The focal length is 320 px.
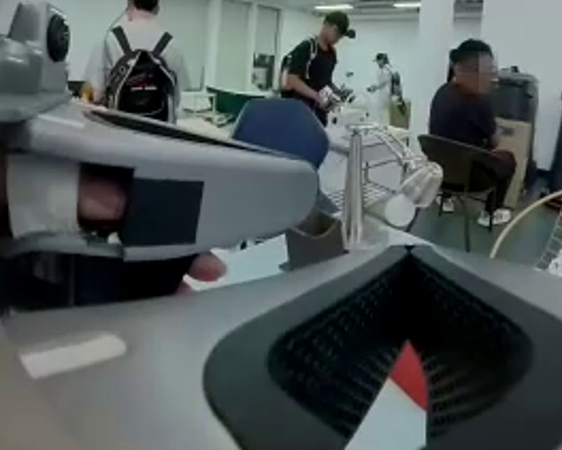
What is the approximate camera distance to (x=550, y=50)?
184.8 cm

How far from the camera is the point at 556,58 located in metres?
1.830

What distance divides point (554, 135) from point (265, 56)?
5.213 meters

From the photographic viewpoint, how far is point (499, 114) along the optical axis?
1.970 meters

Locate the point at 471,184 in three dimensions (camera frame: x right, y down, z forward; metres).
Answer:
(0.955, -0.154, 1.480)

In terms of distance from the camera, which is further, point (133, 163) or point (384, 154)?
point (384, 154)

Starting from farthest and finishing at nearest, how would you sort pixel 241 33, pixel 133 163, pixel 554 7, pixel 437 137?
pixel 241 33 → pixel 554 7 → pixel 437 137 → pixel 133 163

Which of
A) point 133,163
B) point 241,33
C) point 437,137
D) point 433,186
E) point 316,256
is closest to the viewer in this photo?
point 133,163

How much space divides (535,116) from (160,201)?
9.442 ft

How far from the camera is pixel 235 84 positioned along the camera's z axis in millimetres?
5989

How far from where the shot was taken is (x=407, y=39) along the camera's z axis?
4.677 m

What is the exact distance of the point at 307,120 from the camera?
139.2 cm

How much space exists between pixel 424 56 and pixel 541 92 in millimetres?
1201

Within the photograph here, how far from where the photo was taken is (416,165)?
1.449ft

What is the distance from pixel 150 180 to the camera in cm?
8.7

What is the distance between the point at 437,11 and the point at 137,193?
2.828 metres

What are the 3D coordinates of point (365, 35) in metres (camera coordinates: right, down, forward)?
(1.435, -3.604, 5.405)

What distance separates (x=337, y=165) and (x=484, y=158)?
1133 millimetres

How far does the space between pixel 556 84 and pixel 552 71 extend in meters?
0.130

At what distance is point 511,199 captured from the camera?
1.963 meters

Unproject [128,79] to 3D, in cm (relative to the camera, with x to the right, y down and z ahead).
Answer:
(-77.3, -61.6, 151.9)

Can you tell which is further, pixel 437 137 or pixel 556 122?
pixel 556 122

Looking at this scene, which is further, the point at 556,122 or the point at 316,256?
the point at 556,122
